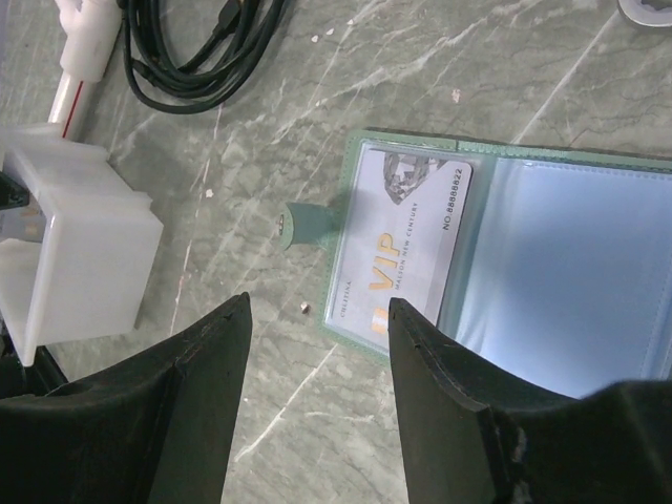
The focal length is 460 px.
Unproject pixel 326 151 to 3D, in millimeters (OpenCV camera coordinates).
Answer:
(-5, -53, 240)

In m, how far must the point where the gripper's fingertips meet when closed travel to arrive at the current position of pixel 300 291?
0.104

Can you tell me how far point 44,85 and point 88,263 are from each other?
0.320m

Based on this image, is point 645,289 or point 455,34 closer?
point 645,289

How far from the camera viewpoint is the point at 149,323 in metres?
0.358

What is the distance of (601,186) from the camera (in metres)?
0.151

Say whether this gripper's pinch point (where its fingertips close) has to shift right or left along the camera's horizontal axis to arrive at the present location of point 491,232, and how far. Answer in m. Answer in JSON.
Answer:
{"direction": "right", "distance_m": 0.066}

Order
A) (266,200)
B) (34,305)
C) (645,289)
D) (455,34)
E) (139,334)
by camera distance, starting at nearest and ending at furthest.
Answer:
(645,289) → (455,34) → (266,200) → (34,305) → (139,334)

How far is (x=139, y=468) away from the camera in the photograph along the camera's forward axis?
0.066 metres

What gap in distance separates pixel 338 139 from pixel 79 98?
294mm

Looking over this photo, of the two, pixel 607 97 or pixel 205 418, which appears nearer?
pixel 205 418

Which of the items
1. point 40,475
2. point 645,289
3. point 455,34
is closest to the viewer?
point 40,475

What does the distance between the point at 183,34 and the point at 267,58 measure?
9.8 centimetres

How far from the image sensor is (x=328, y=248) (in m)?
0.240

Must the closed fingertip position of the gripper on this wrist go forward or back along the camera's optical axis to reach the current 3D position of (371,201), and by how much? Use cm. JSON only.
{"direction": "forward", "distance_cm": 6.0}

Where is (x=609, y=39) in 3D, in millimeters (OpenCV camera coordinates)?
(95, -74, 157)

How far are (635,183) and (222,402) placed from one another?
0.141 metres

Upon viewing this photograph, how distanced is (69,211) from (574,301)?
0.919 feet

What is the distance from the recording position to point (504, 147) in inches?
7.00

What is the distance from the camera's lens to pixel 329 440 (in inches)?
9.47

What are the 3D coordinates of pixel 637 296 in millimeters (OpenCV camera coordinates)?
(97, 14, 145)

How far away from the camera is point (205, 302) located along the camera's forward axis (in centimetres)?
31.0

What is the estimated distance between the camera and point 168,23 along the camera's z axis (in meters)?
0.336

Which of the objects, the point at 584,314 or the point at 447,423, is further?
the point at 584,314

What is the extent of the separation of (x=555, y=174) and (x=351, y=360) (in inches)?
5.06

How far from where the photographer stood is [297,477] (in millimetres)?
255

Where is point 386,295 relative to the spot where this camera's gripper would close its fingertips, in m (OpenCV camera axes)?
(0.029, 0.001, 0.055)
